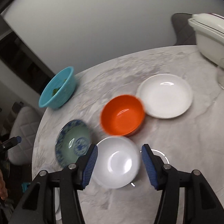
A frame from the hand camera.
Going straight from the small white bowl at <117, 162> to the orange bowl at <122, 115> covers 0.12 metres.
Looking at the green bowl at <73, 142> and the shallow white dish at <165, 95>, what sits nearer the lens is the shallow white dish.
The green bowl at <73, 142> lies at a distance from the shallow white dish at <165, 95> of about 0.31 metres.
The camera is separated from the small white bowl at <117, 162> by 0.23 metres.
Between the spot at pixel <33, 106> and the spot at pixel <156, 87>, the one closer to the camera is the spot at pixel <156, 87>.
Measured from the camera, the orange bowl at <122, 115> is 0.29 metres away.
